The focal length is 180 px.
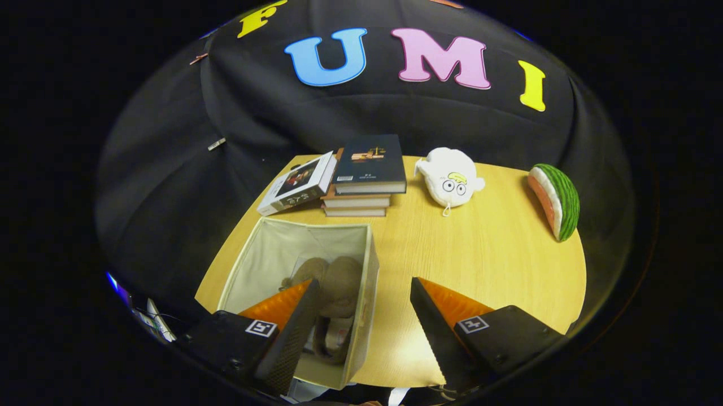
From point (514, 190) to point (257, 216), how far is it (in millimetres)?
874

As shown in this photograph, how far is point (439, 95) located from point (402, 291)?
72.9 centimetres

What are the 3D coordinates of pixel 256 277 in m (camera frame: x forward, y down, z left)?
(0.253, 0.130, 0.186)

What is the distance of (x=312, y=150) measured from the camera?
2.650 feet

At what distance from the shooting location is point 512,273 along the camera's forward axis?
11.61 inches

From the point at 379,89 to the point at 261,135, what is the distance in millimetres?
599

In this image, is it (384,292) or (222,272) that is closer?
(384,292)

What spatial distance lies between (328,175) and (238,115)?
2.253 feet

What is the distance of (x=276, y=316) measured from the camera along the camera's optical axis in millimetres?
83

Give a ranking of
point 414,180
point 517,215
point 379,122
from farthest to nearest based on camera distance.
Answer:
point 379,122, point 414,180, point 517,215

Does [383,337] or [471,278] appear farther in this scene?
[471,278]

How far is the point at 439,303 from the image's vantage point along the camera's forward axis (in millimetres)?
100

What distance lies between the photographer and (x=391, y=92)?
55.4 centimetres

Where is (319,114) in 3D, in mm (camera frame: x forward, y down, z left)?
(658, -460, 199)

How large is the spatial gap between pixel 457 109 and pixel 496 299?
0.715 metres

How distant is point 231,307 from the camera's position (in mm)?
178

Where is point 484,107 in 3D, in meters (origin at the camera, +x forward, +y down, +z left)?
(0.502, -0.460, -0.456)

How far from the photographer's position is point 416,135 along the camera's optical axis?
680 millimetres

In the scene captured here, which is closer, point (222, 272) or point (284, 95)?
point (222, 272)

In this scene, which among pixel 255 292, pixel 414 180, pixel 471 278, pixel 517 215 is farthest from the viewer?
pixel 414 180

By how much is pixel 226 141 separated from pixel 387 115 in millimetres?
823

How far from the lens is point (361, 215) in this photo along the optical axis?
0.487 m

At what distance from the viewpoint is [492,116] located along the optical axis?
52.0 centimetres
